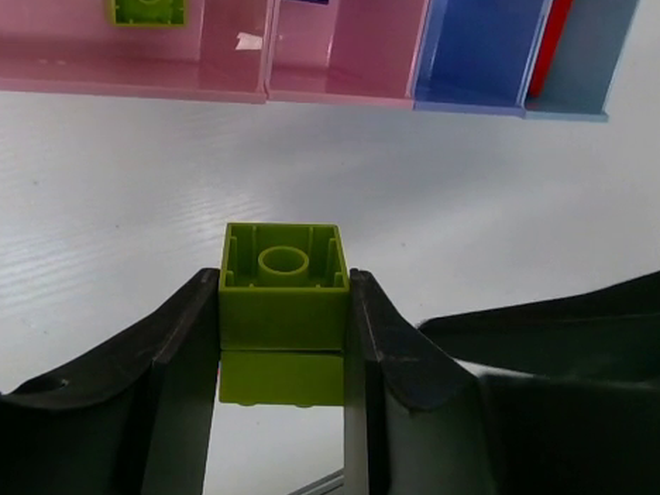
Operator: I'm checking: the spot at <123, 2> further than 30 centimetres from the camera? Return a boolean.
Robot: False
